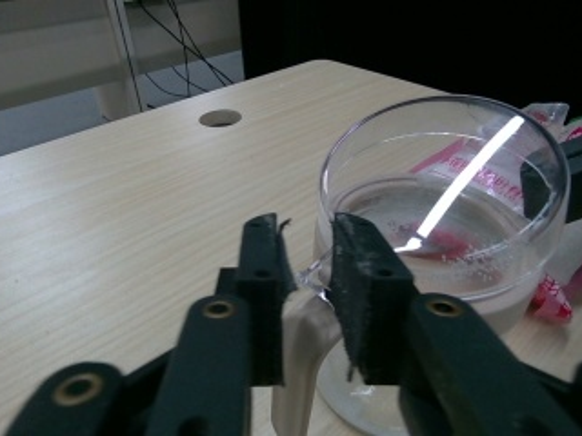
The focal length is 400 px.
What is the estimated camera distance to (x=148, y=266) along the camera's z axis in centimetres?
25.7

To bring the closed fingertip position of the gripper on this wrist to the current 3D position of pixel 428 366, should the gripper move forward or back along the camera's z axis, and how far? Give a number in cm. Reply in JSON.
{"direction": "back", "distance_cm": 4.9}

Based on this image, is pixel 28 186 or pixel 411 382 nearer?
pixel 411 382

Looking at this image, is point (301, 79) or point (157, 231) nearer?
point (157, 231)

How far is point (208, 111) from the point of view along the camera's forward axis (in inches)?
18.34

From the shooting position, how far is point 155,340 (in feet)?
0.694

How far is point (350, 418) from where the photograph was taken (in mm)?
174

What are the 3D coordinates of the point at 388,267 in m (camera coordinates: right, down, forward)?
(0.019, 0.010, 0.080)

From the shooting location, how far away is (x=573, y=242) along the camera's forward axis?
21.6 centimetres

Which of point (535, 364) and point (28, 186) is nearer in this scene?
point (535, 364)

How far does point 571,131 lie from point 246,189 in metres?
0.257

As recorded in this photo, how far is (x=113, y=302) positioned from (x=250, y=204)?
12.7 centimetres

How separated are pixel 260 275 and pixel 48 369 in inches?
7.05

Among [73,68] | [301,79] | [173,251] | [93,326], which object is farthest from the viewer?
[73,68]

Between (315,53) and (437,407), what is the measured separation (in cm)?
118.7

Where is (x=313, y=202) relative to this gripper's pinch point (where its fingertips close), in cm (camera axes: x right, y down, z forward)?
(1.3, -1.9, 20.4)

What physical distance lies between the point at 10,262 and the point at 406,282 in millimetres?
281

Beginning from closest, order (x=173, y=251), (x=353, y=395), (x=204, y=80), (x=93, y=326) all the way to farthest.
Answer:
(x=353, y=395), (x=93, y=326), (x=173, y=251), (x=204, y=80)

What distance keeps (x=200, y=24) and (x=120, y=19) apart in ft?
0.907

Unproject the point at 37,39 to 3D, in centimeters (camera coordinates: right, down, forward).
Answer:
(-78.4, -55.4, 117.0)

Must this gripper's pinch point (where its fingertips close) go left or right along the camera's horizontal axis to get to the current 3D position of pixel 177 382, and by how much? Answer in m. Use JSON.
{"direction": "left", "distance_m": 0.021}

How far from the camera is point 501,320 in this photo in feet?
0.380

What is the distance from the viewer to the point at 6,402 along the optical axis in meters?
0.182

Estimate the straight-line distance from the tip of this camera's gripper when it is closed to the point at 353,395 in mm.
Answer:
103

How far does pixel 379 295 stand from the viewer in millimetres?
76

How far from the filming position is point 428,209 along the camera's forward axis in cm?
14.8

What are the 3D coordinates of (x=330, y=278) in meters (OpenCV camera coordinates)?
(0.009, 0.015, 0.096)
